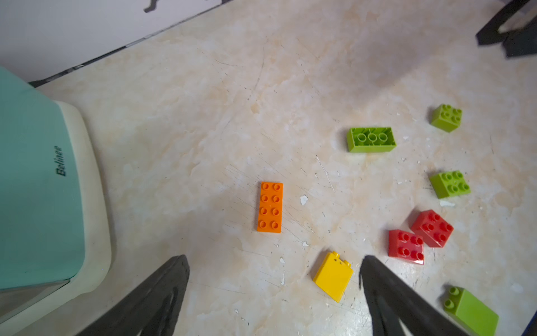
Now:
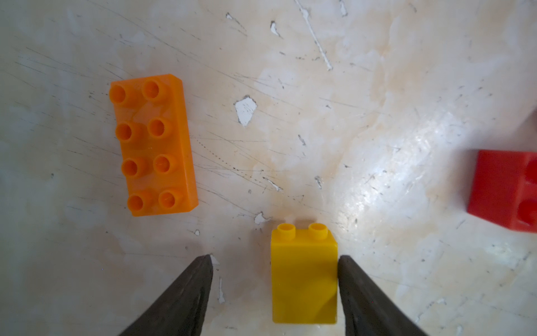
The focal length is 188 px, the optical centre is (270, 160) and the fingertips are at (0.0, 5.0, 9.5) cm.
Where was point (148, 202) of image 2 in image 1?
[267, 225]
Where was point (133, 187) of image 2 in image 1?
[263, 218]
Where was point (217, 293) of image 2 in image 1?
[281, 278]
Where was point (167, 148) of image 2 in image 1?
[278, 206]
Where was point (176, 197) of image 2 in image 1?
[278, 225]
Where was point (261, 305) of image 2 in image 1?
[300, 289]
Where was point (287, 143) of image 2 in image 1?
[318, 214]
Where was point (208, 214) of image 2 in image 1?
[283, 238]
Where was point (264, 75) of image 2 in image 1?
[311, 189]
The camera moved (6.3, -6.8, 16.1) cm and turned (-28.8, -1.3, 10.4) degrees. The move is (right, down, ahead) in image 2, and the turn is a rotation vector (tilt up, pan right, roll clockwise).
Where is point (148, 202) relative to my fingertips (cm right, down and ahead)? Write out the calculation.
Same point in image 1: (267, 225)
Lens distortion: small
With the camera's turn undone = (267, 225) rotated by (28.8, 1.3, -10.4) degrees = (274, 127)
Shift in x = 274 - 148 = 126 px
Pixels from centre = 274 - 270 = 4 px
Depth = (focal length * move right - pixels from centre * move ahead) / shift = (188 * 6.3 - 4 * 16.1) / 126 = (1184.4 - 64.4) / 126 = 1120 / 126 = 8.9 cm
Right of the camera = (x - centre x) * depth / focal length = (148 - 270) * 8.9 / 188 = -5.8 cm
Down from the camera = (y - centre y) * depth / focal length = (202 - 160) * 8.9 / 188 = 2.0 cm
Offset = (right, down, depth) - fingertips = (-5.8, 2.0, 8.9) - (0.0, 5.0, 9.5) = (-5.8, -3.0, -0.6) cm
Would the fingertips close on that exact spot? no
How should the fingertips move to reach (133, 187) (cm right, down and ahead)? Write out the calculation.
Same point in image 1: (263, 218)
Lens distortion: small
With the camera's turn undone = (263, 218) rotated by (28.8, 1.3, -10.4) degrees = (269, 122)
Shift in x = 269 - 133 = 136 px
Pixels from centre = 269 - 270 = -1 px
Depth = (focal length * move right - pixels from centre * move ahead) / shift = (188 * 6.3 - (-1) * 16.1) / 136 = (1184.4 - (-16.1)) / 136 = 1200.5 / 136 = 8.8 cm
Right of the camera = (x - centre x) * depth / focal length = (133 - 270) * 8.8 / 188 = -6.4 cm
Down from the camera = (y - centre y) * depth / focal length = (187 - 160) * 8.8 / 188 = 1.3 cm
Offset = (right, down, depth) - fingertips = (-6.4, 1.3, 8.8) - (0.0, 5.0, 9.5) = (-6.4, -3.7, -0.7) cm
Would the fingertips close on that exact spot? no
